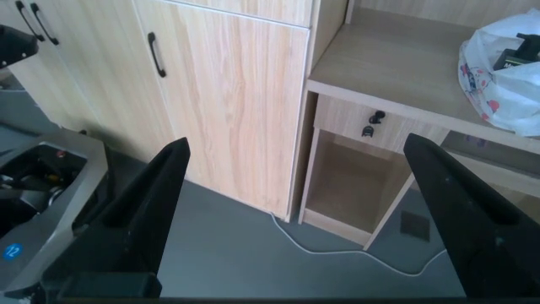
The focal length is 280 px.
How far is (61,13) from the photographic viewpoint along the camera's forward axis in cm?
72.4

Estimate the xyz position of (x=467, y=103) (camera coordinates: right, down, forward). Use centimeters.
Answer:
(38.9, -11.0, 53.8)

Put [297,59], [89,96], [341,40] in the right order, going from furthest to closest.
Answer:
[89,96] > [341,40] > [297,59]

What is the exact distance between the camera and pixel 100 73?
32.65 inches

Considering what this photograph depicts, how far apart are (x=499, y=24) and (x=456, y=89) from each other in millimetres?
172

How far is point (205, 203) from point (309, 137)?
0.525m

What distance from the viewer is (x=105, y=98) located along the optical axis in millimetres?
912

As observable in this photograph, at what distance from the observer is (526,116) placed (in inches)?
17.68

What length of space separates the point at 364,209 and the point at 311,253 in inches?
9.59

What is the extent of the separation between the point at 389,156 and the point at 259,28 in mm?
751

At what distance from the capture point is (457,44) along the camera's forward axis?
0.682 m

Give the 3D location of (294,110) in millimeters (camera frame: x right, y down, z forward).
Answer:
(59, -114, 641)

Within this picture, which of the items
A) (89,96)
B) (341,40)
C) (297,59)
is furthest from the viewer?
(89,96)

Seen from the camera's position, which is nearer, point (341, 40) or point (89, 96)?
point (341, 40)

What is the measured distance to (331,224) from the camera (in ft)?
3.185

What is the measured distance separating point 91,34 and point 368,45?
2.359ft

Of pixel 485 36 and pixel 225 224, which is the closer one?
pixel 485 36

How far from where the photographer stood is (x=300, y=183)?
906mm

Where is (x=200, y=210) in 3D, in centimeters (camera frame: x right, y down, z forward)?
(-26.3, 19.6, 105.4)

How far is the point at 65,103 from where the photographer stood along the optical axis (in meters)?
1.048

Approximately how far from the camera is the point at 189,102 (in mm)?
758

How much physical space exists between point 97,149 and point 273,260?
2.412ft
